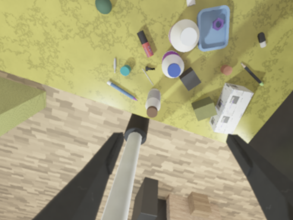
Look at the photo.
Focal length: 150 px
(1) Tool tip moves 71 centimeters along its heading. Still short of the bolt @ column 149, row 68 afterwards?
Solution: no
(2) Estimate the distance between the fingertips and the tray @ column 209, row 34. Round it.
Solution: 16 inches
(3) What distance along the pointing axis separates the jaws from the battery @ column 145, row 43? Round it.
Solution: 15 inches
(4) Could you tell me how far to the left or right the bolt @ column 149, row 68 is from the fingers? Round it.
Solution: 2 inches to the left
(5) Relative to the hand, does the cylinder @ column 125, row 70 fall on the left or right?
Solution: left
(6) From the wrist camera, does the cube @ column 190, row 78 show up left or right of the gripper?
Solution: right
